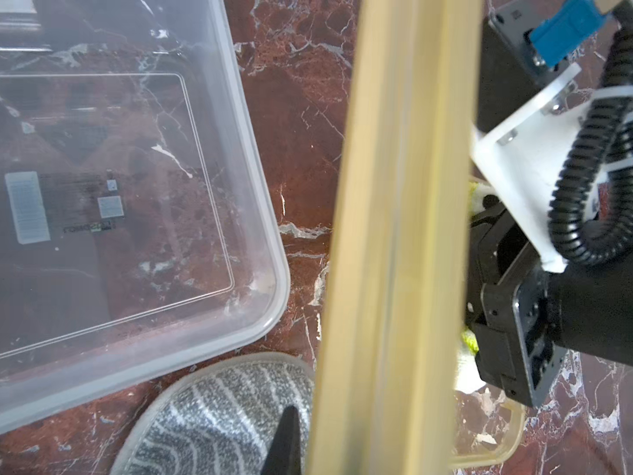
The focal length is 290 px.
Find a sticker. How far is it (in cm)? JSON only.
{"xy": [21, 181], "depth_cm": 15.3}
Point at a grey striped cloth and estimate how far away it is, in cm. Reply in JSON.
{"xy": [191, 456], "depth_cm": 15.4}
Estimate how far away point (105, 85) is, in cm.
17.1
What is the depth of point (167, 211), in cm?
17.9
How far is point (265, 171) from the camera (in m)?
0.204
